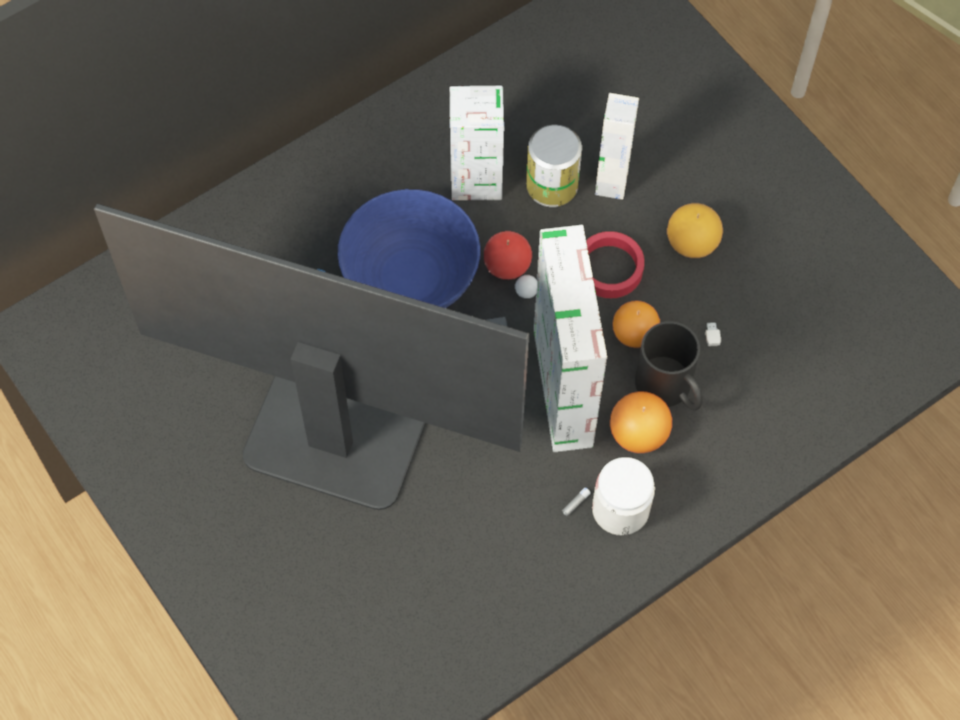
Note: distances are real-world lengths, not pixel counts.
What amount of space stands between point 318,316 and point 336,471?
36.0cm

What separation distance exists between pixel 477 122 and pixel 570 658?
727 millimetres

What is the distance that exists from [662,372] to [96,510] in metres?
1.277

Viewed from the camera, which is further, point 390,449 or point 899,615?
point 899,615

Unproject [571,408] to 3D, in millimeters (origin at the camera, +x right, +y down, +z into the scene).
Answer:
(118, 62, 2319)

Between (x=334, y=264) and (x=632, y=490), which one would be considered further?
(x=334, y=264)

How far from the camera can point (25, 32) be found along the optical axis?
7.150 ft

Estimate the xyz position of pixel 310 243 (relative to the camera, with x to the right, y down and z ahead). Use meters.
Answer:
(-0.243, -0.167, 2.582)

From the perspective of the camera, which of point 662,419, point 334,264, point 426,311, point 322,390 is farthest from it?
point 334,264

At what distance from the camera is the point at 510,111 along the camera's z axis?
2681mm

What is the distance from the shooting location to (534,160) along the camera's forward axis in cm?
252.0

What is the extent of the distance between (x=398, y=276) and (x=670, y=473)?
1.566ft

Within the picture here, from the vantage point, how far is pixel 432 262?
256.5 centimetres

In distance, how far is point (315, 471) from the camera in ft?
7.936

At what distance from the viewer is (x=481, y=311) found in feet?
8.320

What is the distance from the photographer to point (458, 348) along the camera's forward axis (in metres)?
2.071

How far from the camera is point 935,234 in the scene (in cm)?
347.4
